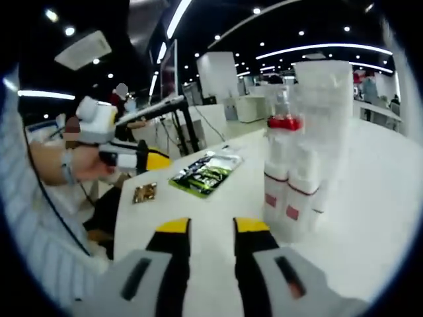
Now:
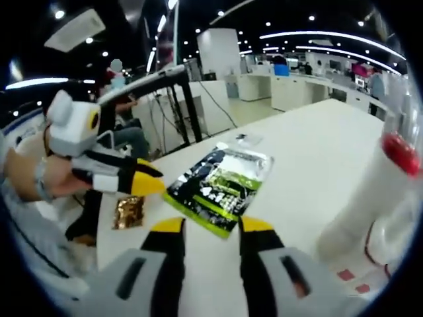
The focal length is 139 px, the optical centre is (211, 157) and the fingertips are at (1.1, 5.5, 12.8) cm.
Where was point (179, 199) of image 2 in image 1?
[179, 182]
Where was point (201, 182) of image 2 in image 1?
[194, 173]
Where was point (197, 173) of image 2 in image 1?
[192, 169]
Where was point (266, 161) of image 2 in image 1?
[238, 159]
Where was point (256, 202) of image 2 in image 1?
[227, 180]
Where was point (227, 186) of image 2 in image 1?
[210, 174]
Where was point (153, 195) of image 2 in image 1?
[162, 180]
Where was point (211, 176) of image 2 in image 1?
[201, 169]
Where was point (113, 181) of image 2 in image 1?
[133, 159]
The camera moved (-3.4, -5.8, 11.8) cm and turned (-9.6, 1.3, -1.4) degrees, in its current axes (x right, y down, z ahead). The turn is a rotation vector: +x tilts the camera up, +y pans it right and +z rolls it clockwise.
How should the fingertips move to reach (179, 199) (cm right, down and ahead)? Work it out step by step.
In image 1: (179, 182)
Lens distortion: small
Without the rotation = (179, 182) rotated by (9.6, -1.3, 1.4) degrees = (176, 158)
Disparity in y = 158 - 199 = -41 px
Pixels from centre = 158 - 157 = 1 px
Depth = (focal length · move down - pixels from centre · move ahead) / disparity = (139 · (-5.8) - 1 · 11.8) / (-41) = (-806.2 - 11.8) / (-41) = -818 / (-41) = 20.0 cm
Right of the camera ≈ -4.9 cm
Down from the camera ≈ 6.4 cm
Offset = (right, down, depth) - fingertips = (-4.9, 6.4, 20.0) - (1.1, 5.5, 12.8) = (-6.0, 0.9, 7.2) cm
Between the fingers? no
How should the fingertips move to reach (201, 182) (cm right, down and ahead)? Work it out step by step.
In image 1: (194, 173)
Lens distortion: small
Without the rotation = (194, 173) rotated by (9.6, -1.3, 1.4) degrees = (191, 149)
Disparity in y = 149 - 182 = -33 px
Pixels from centre = 149 - 157 = -8 px
Depth = (focal length · move down - pixels from centre · move ahead) / disparity = (139 · (-5.8) - (-8) · 11.8) / (-33) = (-806.2 - (-94.4)) / (-33) = -711.8 / (-33) = 21.6 cm
Right of the camera ≈ -1.7 cm
Down from the camera ≈ 4.0 cm
Offset = (right, down, depth) - fingertips = (-1.7, 4.0, 21.6) - (1.1, 5.5, 12.8) = (-2.8, -1.5, 8.8) cm
Between the fingers? no
